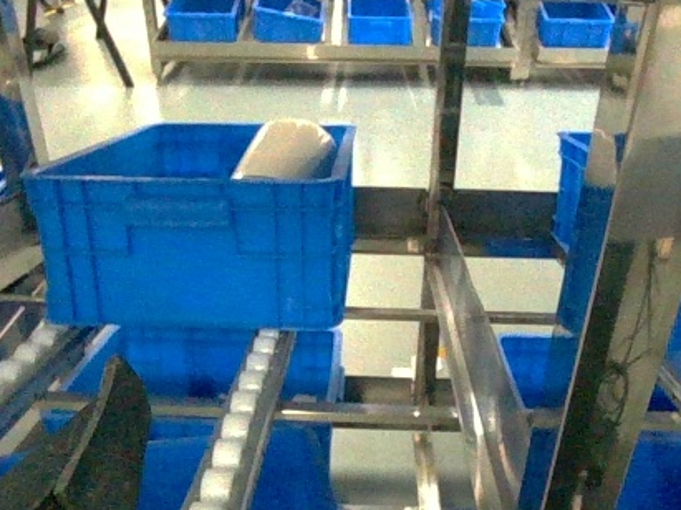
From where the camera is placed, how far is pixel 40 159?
1.088m

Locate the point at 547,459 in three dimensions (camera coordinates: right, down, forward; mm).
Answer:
(104, 103, 332)

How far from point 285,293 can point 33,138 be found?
603 mm

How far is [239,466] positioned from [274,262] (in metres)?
0.223

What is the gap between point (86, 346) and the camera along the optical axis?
788 mm

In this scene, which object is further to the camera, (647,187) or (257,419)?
(257,419)

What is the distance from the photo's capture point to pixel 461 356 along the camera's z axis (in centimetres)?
74.7

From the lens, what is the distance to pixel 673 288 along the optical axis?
26.4 centimetres

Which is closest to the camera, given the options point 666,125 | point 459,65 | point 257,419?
point 666,125

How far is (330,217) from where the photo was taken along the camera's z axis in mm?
668

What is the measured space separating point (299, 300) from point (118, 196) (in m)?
0.208

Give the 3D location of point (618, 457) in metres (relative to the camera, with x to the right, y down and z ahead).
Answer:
(0.134, 0.098, 0.315)

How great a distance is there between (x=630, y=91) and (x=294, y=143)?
2.468ft

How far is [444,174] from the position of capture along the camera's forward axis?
1.048 metres

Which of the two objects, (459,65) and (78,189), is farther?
(459,65)

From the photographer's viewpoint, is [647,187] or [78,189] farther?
[78,189]

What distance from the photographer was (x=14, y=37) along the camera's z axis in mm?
977

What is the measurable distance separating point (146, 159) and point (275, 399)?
0.530m

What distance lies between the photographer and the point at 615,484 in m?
0.325

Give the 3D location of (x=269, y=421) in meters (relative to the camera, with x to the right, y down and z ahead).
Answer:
(-0.064, 0.152, 0.613)

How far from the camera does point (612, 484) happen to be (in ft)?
1.067

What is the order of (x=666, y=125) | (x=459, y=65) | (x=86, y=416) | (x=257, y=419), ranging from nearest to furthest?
(x=86, y=416), (x=666, y=125), (x=257, y=419), (x=459, y=65)

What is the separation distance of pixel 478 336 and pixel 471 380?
0.148ft
